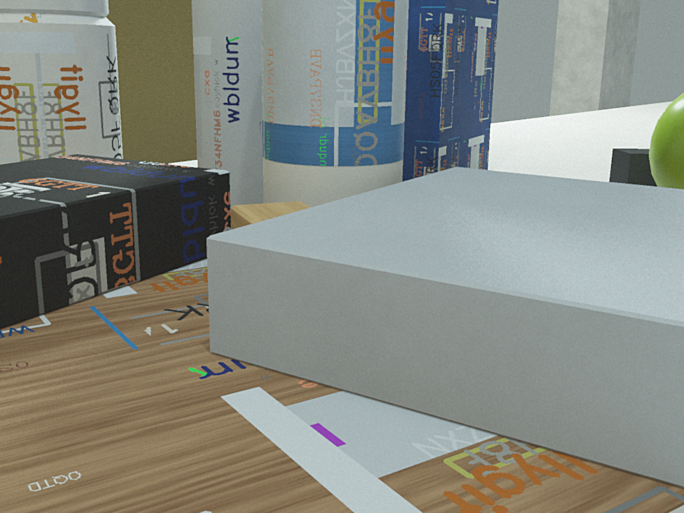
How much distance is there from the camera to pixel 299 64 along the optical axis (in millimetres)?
294

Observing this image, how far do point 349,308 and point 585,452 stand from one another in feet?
0.207

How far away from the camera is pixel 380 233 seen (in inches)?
8.50

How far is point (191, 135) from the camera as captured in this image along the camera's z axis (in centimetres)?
508.7

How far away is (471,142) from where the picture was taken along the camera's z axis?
1.664 ft

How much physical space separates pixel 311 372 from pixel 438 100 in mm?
282

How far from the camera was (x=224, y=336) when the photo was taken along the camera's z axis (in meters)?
0.215

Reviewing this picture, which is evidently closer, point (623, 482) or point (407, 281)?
point (623, 482)

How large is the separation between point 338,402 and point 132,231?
0.406ft

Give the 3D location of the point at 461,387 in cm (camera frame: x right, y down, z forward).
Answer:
(2.7, 3.0, 17.7)

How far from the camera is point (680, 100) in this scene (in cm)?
40.0

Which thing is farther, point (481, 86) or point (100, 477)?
point (481, 86)

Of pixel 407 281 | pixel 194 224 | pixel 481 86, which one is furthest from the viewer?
pixel 481 86

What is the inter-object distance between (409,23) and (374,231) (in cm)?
26.3

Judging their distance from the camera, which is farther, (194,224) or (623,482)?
(194,224)

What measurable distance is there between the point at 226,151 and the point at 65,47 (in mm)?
120

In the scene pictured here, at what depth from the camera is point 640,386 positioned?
0.507 feet

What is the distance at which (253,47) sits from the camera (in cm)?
35.5

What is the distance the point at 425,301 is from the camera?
17.7 cm

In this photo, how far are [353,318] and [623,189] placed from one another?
0.497ft

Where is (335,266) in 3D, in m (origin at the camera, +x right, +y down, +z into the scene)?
(-0.001, 0.002, 0.189)

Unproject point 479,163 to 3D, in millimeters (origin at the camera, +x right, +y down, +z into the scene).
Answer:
(94, -64, 529)

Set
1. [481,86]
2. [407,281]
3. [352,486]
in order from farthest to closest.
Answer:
[481,86], [407,281], [352,486]
